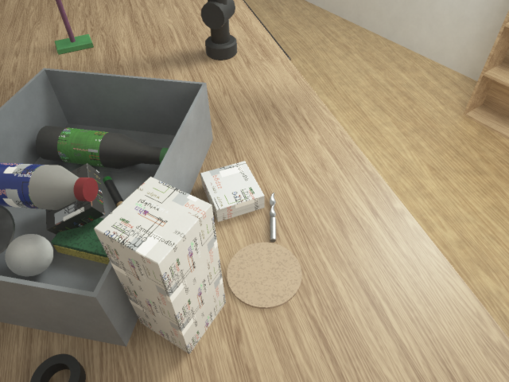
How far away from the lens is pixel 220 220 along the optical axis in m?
0.609

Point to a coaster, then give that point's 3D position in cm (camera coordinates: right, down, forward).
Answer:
(264,275), at (1.3, 11.5, 53.8)

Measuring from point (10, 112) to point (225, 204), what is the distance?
0.380m

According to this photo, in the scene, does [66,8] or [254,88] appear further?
[66,8]

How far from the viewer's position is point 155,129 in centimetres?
75.1

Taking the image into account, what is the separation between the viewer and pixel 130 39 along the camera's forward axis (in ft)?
3.408

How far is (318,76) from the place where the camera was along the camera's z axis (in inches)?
102.91

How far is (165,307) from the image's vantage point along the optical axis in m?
0.400

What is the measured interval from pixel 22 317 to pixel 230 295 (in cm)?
25.1

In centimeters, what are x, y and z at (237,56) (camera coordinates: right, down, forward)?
(-4.2, -32.6, 96.4)

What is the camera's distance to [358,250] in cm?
56.9

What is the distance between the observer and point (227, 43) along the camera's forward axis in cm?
93.9

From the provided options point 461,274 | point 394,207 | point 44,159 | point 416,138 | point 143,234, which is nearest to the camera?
point 143,234

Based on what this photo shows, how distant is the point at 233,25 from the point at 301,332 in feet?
2.860

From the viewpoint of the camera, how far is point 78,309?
0.424 metres

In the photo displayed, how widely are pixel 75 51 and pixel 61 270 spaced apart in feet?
2.197

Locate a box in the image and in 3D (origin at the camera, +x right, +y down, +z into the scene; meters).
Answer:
[232,191], at (-0.034, 0.001, 0.613)

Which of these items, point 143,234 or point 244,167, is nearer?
point 143,234

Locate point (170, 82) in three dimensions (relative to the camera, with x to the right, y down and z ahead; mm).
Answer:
(-141, -183, 668)
